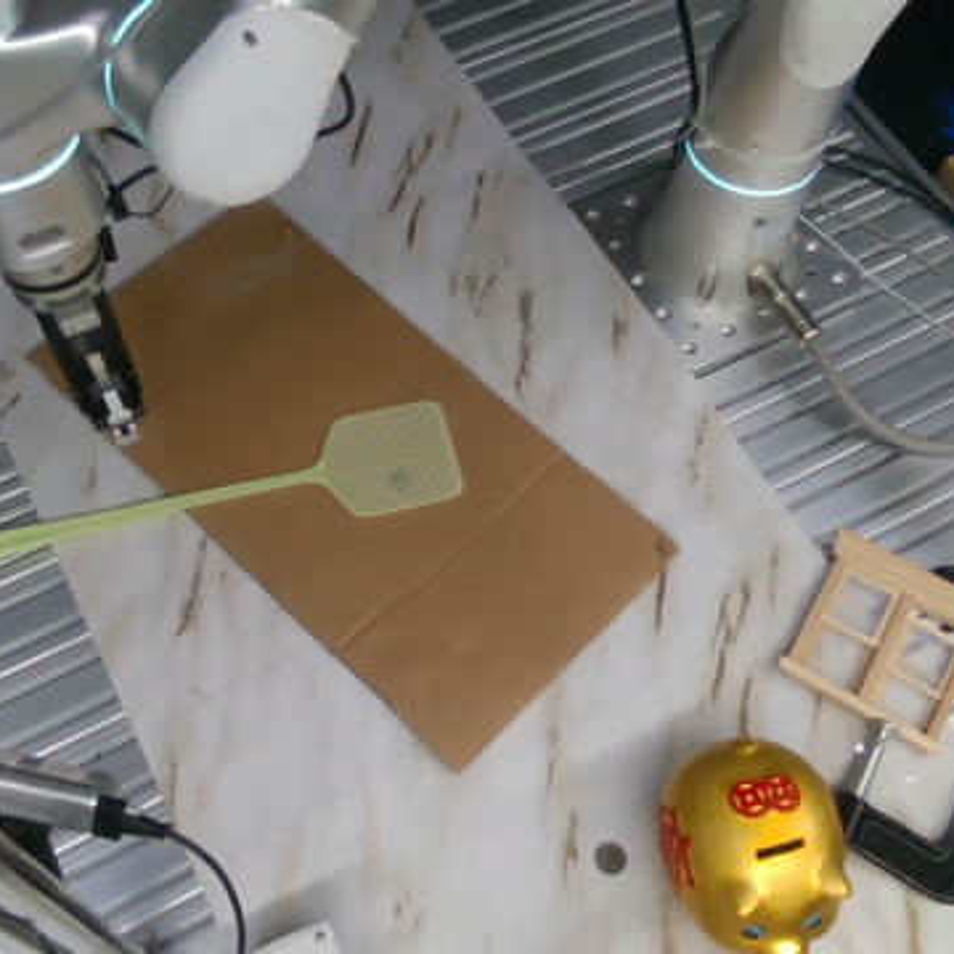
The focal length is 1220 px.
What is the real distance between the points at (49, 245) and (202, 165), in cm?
17.2
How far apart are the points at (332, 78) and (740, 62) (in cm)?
44.0
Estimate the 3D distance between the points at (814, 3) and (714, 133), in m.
0.177
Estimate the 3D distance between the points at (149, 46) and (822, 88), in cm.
56.4
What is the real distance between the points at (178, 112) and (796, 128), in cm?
57.2
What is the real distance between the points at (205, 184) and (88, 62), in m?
0.097
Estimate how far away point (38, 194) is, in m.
0.758
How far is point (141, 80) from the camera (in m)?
0.662
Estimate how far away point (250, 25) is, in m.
0.634
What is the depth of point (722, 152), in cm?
105.3
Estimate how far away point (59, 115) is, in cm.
73.6
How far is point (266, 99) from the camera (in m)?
0.657
